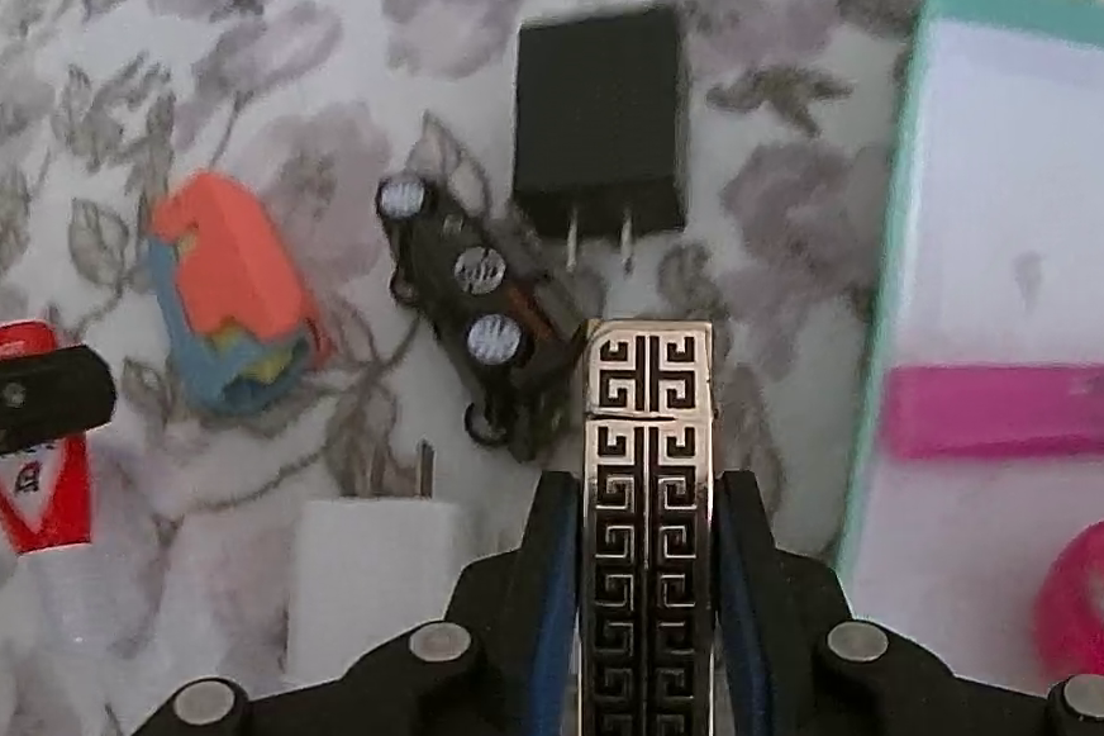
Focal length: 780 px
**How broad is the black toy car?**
0.028 meters

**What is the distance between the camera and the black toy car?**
0.155 meters

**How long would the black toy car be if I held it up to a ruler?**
0.067 meters

